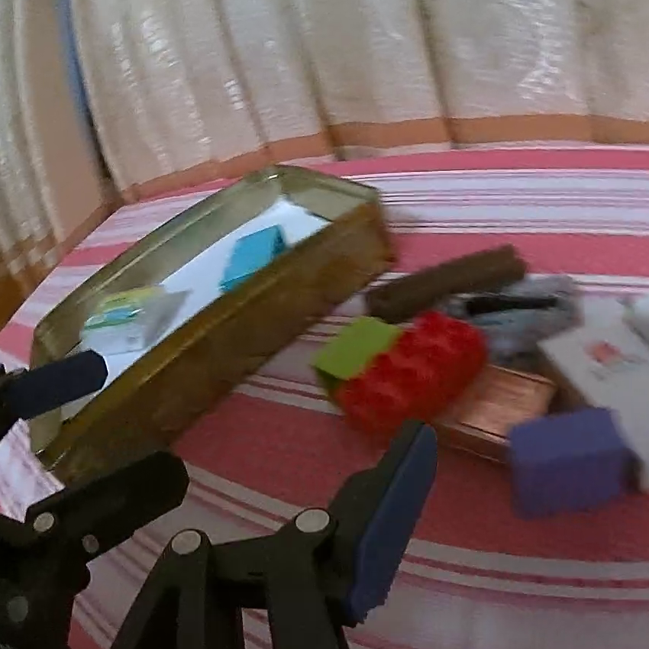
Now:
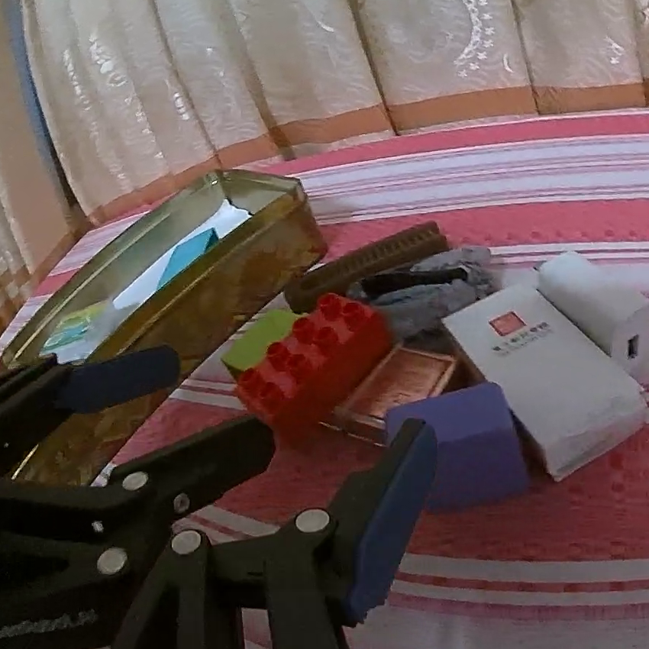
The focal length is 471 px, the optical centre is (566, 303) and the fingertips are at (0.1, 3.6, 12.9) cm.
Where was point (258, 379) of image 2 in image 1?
[363, 388]
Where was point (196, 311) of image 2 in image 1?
[269, 311]
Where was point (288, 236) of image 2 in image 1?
[365, 243]
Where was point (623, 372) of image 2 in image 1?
out of view
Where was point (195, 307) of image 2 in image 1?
[269, 306]
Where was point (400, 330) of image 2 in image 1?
[496, 349]
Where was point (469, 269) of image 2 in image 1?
[560, 297]
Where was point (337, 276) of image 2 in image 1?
[420, 289]
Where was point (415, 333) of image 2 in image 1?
[511, 354]
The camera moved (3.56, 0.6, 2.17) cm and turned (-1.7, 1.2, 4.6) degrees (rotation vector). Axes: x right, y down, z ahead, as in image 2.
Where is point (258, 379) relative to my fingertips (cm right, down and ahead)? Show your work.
Match in image 1: (363, 388)
Lens distortion: too large to triangulate
Depth ≈ 14.7 cm
Right of the camera ≈ -11.6 cm
Down from the camera ≈ 2.8 cm
Offset = (right, down, depth) - fingertips = (-11.6, 2.8, 14.7) - (0.1, 3.6, 12.9) = (-11.7, -0.8, 1.8) cm
Between the fingers? no
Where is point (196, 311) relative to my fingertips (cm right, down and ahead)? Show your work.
Match in image 1: (269, 311)
Lens distortion: too large to triangulate
Depth ≈ 20.5 cm
Right of the camera ≈ -21.0 cm
Down from the camera ≈ 0.5 cm
Offset = (right, down, depth) - fingertips = (-21.0, 0.5, 20.5) - (0.1, 3.6, 12.9) = (-21.1, -3.1, 7.6) cm
Between the fingers? no
